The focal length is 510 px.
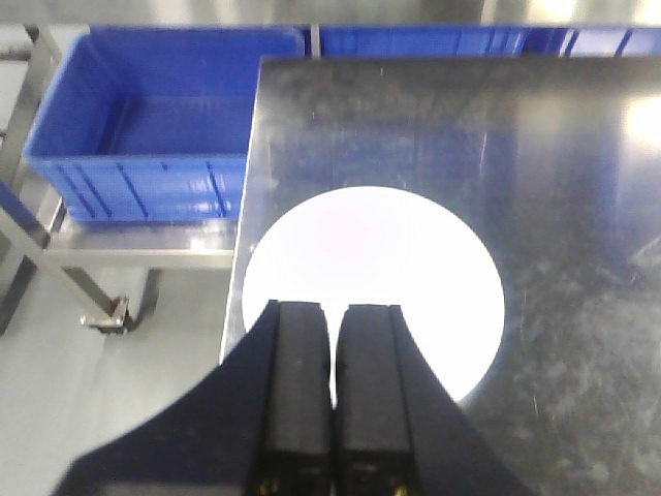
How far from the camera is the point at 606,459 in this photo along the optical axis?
311 millimetres

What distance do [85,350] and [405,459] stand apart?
4.239 ft

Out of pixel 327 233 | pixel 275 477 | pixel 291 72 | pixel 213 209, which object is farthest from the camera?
pixel 213 209

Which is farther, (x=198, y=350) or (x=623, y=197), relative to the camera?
(x=198, y=350)

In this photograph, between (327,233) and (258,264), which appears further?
(327,233)

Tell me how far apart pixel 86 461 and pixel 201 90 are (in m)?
1.07

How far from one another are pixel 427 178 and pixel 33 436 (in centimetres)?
107.9

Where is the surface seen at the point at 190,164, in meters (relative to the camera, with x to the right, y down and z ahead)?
(-0.196, -0.091, 0.782)

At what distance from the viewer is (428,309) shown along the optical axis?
0.37 m

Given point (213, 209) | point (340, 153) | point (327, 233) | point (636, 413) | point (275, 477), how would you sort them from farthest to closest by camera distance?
point (213, 209) > point (340, 153) > point (327, 233) > point (636, 413) > point (275, 477)

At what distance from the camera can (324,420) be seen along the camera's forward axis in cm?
8.4

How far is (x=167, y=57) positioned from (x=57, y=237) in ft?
1.29

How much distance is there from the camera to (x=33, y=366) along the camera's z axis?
1.19m

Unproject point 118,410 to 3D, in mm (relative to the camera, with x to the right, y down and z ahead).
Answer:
(-437, 404, 1125)

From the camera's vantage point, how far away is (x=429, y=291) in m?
0.38

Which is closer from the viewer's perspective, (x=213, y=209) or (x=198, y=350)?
(x=213, y=209)

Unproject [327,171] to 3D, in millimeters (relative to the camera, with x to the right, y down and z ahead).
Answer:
(7, -47, 449)

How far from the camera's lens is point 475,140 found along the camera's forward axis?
0.46 m

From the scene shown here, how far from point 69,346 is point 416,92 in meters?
1.07

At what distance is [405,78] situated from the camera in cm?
50.8

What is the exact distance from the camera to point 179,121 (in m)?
1.05

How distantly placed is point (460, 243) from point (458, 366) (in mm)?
95

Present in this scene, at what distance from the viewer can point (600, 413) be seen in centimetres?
32.6
